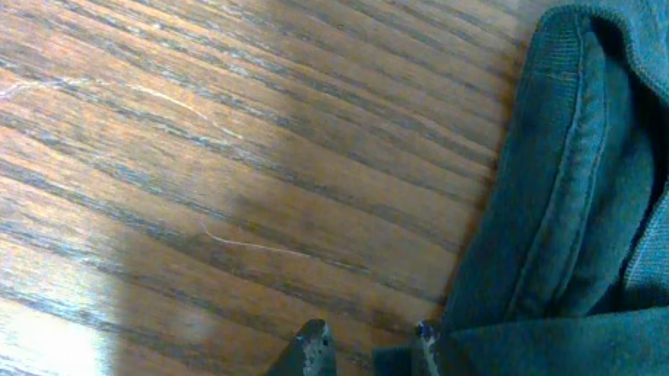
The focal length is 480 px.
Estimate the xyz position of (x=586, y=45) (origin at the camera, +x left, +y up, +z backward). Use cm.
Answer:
(-5.8, 3.3, -10.3)

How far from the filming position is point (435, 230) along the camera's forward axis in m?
0.105

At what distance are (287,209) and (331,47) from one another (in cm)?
3.7

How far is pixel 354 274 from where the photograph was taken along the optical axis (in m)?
0.102

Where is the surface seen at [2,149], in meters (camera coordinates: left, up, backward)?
(0.062, 0.007, -0.093)

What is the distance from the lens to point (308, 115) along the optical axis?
10.3cm

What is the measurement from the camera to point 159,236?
3.79 inches

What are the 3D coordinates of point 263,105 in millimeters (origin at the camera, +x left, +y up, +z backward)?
(15, 17, -102)

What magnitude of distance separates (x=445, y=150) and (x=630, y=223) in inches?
1.79

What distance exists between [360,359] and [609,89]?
8.3 cm

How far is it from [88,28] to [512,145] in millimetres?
93

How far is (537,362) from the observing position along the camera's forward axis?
0.097 m

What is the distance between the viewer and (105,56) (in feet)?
0.320

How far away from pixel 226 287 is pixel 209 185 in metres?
0.021

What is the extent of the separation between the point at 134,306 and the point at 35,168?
0.105 feet

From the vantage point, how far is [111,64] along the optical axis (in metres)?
0.098

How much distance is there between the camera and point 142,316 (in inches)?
3.73

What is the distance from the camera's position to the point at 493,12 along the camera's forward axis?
0.112m
